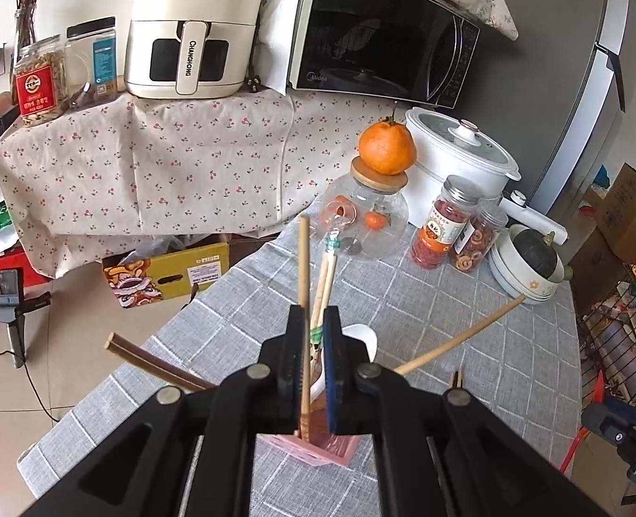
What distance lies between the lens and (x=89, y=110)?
31.2 centimetres

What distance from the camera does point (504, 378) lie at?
32.6 cm

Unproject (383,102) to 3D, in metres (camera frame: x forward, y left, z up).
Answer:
(0.572, -0.149, 0.349)

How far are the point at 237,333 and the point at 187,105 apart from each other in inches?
14.77

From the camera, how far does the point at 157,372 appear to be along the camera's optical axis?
110 mm

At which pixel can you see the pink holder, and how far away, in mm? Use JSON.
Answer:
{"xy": [326, 456], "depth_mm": 158}

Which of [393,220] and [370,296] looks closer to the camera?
[370,296]

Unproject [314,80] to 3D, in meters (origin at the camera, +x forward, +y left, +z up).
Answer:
(0.426, 0.006, 0.300)

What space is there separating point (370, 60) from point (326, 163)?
0.810 ft

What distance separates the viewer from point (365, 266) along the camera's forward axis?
429 millimetres

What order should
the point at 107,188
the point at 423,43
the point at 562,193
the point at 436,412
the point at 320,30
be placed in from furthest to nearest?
the point at 562,193 > the point at 423,43 > the point at 107,188 > the point at 320,30 > the point at 436,412

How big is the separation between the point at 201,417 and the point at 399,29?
24.09 inches

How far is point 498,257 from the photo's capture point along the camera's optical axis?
44.5 centimetres

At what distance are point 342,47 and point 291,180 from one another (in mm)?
294

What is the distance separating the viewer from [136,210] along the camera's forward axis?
0.46 metres

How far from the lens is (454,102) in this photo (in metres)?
0.60

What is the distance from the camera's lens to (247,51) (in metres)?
0.41

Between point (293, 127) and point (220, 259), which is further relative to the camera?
point (220, 259)
